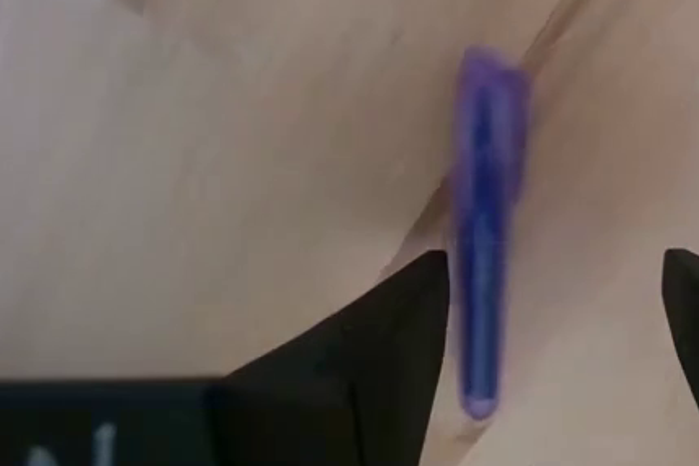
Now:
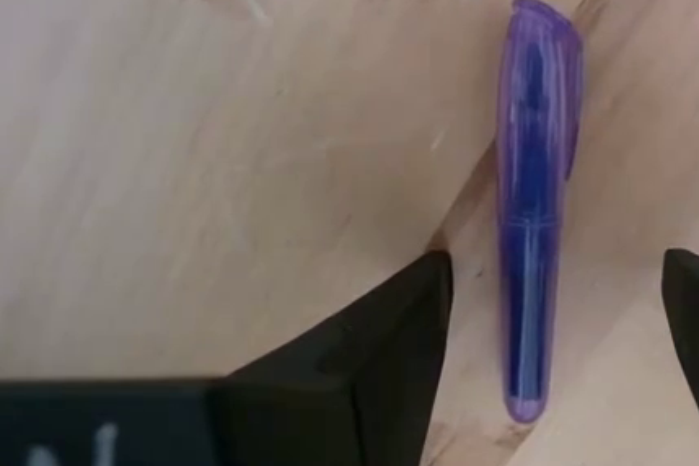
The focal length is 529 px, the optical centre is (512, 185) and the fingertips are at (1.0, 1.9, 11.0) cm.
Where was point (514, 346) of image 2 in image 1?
[468, 349]
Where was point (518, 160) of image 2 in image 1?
[471, 189]
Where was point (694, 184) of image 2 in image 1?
[633, 201]
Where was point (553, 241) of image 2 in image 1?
[504, 256]
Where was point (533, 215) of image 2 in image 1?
[486, 234]
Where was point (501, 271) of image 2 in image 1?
[458, 283]
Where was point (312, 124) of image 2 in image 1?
[290, 152]
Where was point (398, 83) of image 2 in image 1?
[366, 118]
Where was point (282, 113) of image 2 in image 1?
[264, 142]
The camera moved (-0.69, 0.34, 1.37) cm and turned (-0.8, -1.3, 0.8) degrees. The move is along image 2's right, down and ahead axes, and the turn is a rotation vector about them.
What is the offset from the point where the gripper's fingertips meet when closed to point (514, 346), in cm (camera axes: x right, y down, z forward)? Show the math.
In image 1: (468, 349)
Lens distortion: small
Corrected for the turn = (468, 349) rotated by (0.8, 1.3, -0.8) degrees = (482, 341)
Disparity in x = 482 - 514 = -32 px
Pixels from centre = 482 - 512 = -30 px
Depth = (focal length × move right - pixels from centre × move ahead) / disparity = (529 × (-0.69) - (-30) × 1.37) / (-32) = (-365.01 - (-41.1)) / (-32) = -323.91 / (-32) = 10.1 cm
Right of the camera = (x - centre x) × depth / focal length = (514 - 512) × 10.1 / 529 = 0.0 cm
Down from the camera = (y - centre y) × depth / focal length = (346 - 185) × 10.1 / 529 = 3.1 cm
Offset = (right, down, depth) - fingertips = (0.0, 3.1, 10.1) - (1.0, 1.9, 11.0) = (-1.0, 1.2, -0.9) cm
If I closed now, would that point be between the fingertips? yes
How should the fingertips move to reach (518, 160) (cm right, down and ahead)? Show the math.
In image 1: (471, 189)
Lens distortion: small
Corrected for the turn = (471, 189) rotated by (0.8, 1.3, -0.8) degrees = (483, 182)
Disparity in x = 483 - 518 = -35 px
Pixels from centre = 483 - 512 = -29 px
Depth = (focal length × move right - pixels from centre × move ahead) / disparity = (529 × (-0.69) - (-29) × 1.37) / (-35) = (-365.01 - (-39.73)) / (-35) = -325.28 / (-35) = 9.3 cm
Right of the camera = (x - centre x) × depth / focal length = (518 - 512) × 9.3 / 529 = 0.1 cm
Down from the camera = (y - centre y) × depth / focal length = (160 - 185) × 9.3 / 529 = -0.4 cm
Offset = (right, down, depth) - fingertips = (0.1, -0.4, 9.3) - (1.0, 1.9, 11.0) = (-0.9, -2.3, -1.7) cm
If I closed now, would that point be between the fingertips? no
